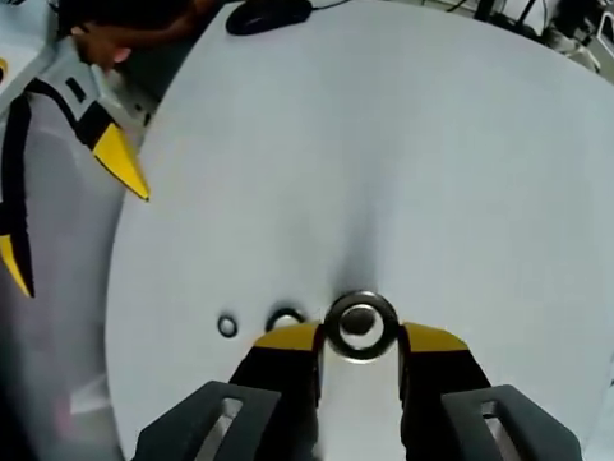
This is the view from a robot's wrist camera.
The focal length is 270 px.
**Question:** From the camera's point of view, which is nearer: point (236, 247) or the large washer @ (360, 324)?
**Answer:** The large washer @ (360, 324)

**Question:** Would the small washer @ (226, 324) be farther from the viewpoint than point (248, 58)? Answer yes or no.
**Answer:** No

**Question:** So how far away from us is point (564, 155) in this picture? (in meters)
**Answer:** 0.181 meters

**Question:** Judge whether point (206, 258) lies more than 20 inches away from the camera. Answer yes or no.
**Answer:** No

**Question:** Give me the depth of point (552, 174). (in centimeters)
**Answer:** 18.1 centimeters

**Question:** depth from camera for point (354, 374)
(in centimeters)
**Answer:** 18.1 centimeters

